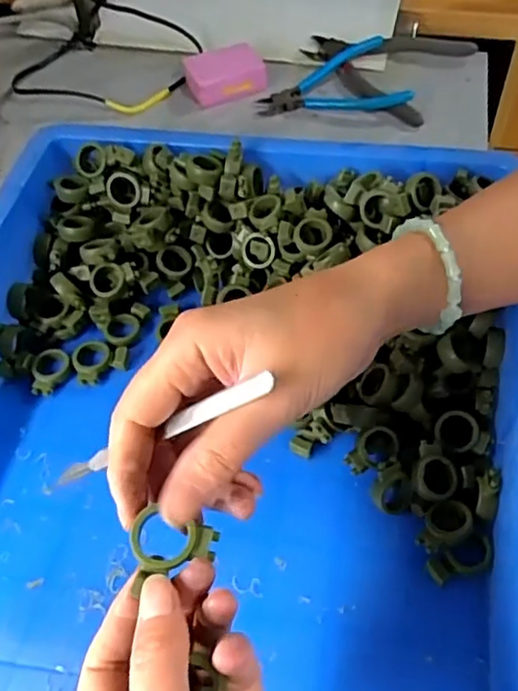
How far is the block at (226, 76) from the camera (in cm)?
61.2
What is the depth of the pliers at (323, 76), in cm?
60.9
